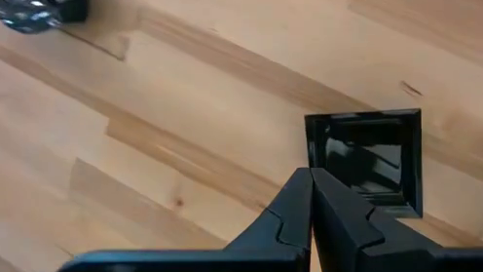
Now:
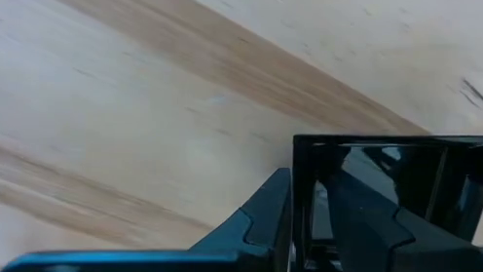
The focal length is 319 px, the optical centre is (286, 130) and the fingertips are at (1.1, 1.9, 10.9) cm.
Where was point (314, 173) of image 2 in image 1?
[322, 139]
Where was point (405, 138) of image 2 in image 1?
[367, 114]
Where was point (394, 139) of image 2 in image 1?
[363, 116]
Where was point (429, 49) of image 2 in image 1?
[376, 66]
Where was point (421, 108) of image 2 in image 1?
[376, 98]
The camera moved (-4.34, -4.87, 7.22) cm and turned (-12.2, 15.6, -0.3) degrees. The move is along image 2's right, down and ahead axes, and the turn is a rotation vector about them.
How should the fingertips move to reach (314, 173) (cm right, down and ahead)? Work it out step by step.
Same point in image 1: (322, 139)
Lens distortion: small
Without the rotation = (322, 139) rotated by (12.2, -15.6, 0.3) degrees = (234, 70)
Disparity in y = 70 - 173 = -103 px
Pixels from centre = 70 - 130 = -60 px
Depth = (focal length * move down - pixels from centre * move ahead) / disparity = (319 * (-4.87) - (-60) * 7.22) / (-103) = (-1553.53 - (-433.2)) / (-103) = -1120.33 / (-103) = 10.9 cm
Right of the camera = (x - centre x) * depth / focal length = (314 - 286) * 10.9 / 319 = 1.0 cm
Down from the camera = (y - centre y) * depth / focal length = (173 - 130) * 10.9 / 319 = 1.5 cm
Offset = (right, down, depth) - fingertips = (1.0, 1.5, 10.9) - (1.1, 1.9, 10.9) = (-0.1, -0.4, 0.0) cm
If I closed now, would that point be between the fingertips? yes
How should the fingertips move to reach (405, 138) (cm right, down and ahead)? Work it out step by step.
Same point in image 1: (367, 114)
Lens distortion: small
Without the rotation = (367, 114) rotated by (12.2, -15.6, 0.3) degrees = (280, 46)
Disparity in x = 280 - 405 = -125 px
Pixels from centre = 280 - 286 = -6 px
Depth = (focal length * move right - pixels from centre * move ahead) / disparity = (319 * (-4.34) - (-6) * 7.22) / (-125) = (-1384.46 - (-43.32)) / (-125) = -1341.14 / (-125) = 10.7 cm
Right of the camera = (x - centre x) * depth / focal length = (405 - 286) * 10.7 / 319 = 4.0 cm
Down from the camera = (y - centre y) * depth / focal length = (138 - 130) * 10.7 / 319 = 0.3 cm
Offset = (right, down, depth) - fingertips = (4.0, 0.3, 10.7) - (1.1, 1.9, 10.9) = (2.9, -1.6, -0.2) cm
If I closed now, would that point be between the fingertips? maybe
